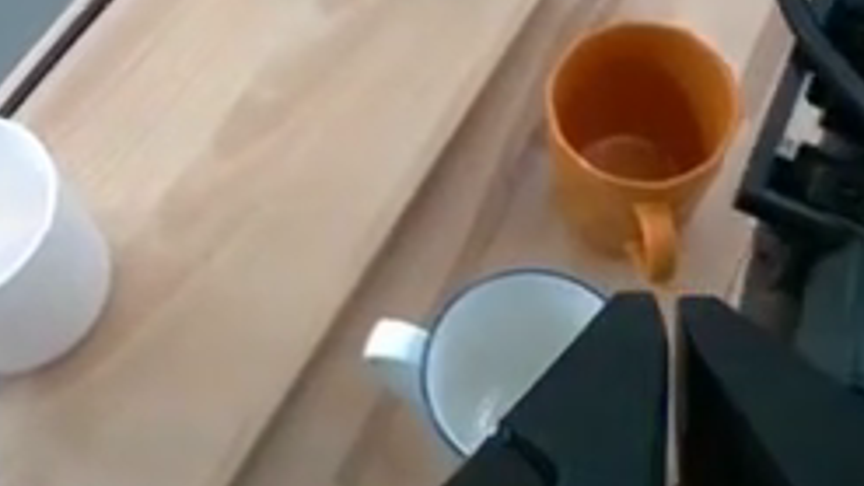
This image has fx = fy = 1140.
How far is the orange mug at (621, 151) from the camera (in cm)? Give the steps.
Actual span ≈ 11.3 cm
Opposite edges: (583, 240), (675, 28)
Span in the image = √((675 - 583)² + (240 - 28)²) = 231 px
Distance = focal length · actual span / span in the image = 1140 · 11.3 / 231 = 55.8 cm
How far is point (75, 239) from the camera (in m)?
0.46
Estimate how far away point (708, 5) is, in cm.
66.0
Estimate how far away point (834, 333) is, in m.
0.22
